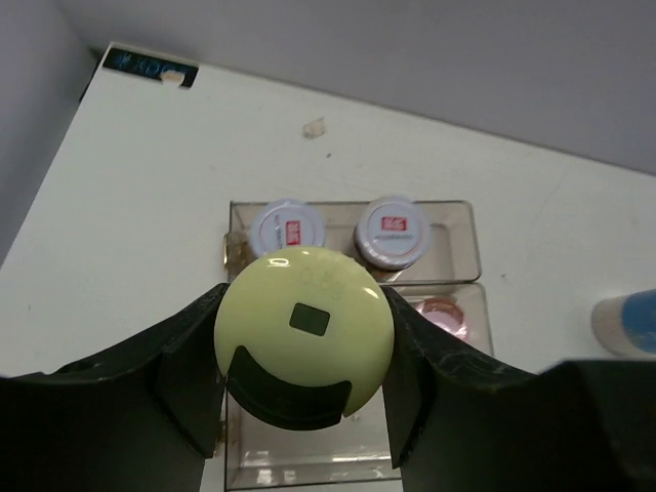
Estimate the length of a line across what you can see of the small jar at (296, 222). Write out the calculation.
Real size ≈ 6.1 cm
Endpoints: (249, 232), (322, 218)
Size in the image = √((322 − 249)² + (232 − 218)²) = 74 px
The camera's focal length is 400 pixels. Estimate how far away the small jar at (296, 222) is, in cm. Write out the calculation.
Depth = focal length × real size ÷ size in the image = 400 × 6.1 ÷ 74 = 33.0 cm
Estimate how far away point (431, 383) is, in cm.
7.4
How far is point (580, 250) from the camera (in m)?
0.44
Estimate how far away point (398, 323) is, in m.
0.11
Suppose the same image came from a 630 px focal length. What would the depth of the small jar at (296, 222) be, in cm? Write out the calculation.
Depth = focal length × real size ÷ size in the image = 630 × 6.1 ÷ 74 = 51.9 cm
